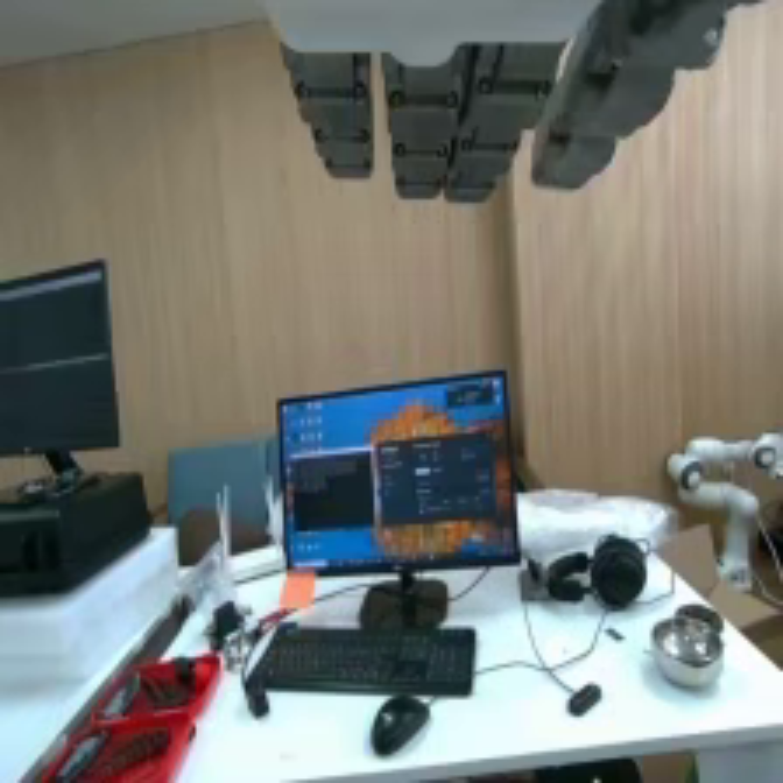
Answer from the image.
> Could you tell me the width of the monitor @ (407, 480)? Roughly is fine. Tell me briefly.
Just about 527 millimeters.
